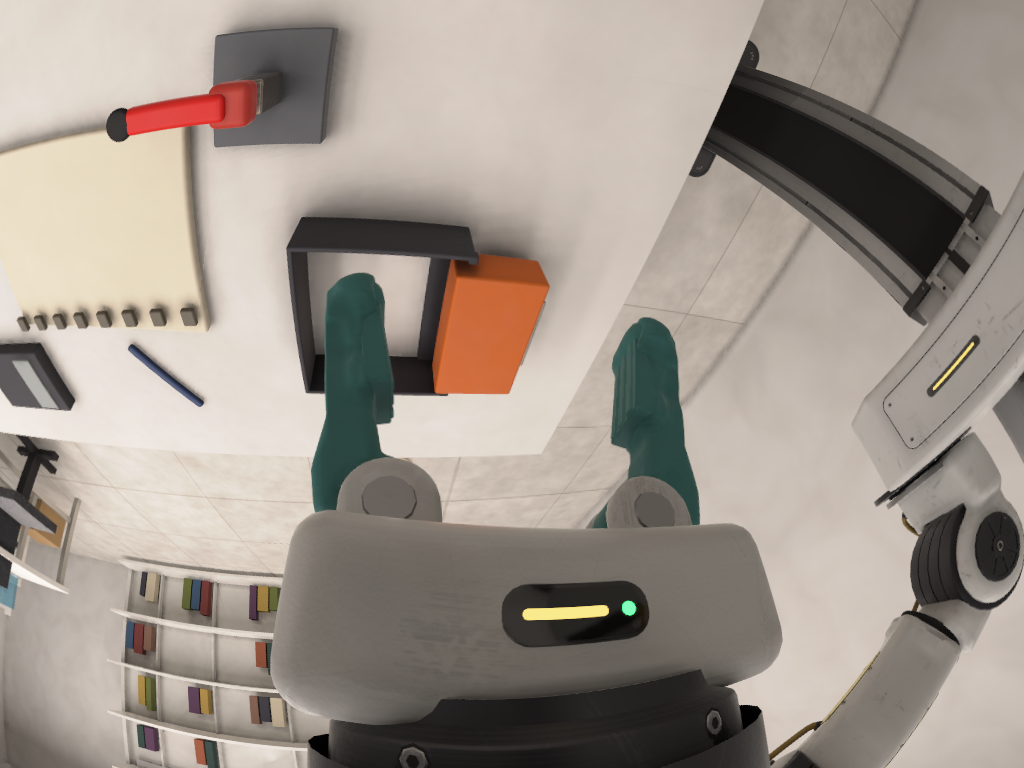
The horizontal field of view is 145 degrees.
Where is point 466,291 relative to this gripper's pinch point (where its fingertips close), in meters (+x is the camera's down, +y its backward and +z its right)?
(-0.055, -0.195, -0.035)

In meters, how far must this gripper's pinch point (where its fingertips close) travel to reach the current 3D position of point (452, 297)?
0.210

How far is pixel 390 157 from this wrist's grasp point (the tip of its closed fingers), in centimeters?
24.1

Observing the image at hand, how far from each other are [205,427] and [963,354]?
0.817 meters

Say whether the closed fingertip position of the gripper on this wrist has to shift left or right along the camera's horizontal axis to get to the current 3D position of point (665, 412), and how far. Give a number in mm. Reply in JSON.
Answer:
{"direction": "right", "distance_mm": 40}

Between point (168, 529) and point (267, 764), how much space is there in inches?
96.70

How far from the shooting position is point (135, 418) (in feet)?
1.329

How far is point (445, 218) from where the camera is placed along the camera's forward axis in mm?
328

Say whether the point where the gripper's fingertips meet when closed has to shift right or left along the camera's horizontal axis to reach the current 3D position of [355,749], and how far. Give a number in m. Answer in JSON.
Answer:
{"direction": "left", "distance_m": 0.016}

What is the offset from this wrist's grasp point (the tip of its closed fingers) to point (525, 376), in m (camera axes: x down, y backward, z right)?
(0.010, -0.389, 0.019)

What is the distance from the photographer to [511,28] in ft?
0.696

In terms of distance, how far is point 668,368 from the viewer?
0.110 meters

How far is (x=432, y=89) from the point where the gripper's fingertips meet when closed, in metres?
0.239

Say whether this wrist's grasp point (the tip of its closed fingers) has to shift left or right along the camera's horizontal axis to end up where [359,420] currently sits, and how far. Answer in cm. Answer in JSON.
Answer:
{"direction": "left", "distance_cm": 2.9}

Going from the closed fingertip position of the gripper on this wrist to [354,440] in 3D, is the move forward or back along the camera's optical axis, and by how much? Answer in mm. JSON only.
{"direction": "back", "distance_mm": 49}

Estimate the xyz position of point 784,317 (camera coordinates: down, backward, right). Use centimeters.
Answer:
(-29.5, -149.0, 120.8)

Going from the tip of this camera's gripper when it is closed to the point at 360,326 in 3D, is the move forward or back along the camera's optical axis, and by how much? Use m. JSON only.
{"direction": "back", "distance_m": 0.028}

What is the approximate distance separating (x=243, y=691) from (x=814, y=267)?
17.505 ft

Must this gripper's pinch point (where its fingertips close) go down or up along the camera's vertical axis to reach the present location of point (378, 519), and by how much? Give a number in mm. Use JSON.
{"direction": "down", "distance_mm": 37}

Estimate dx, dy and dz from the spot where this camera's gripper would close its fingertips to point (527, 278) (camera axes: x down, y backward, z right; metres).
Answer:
(-0.068, -0.206, 0.014)
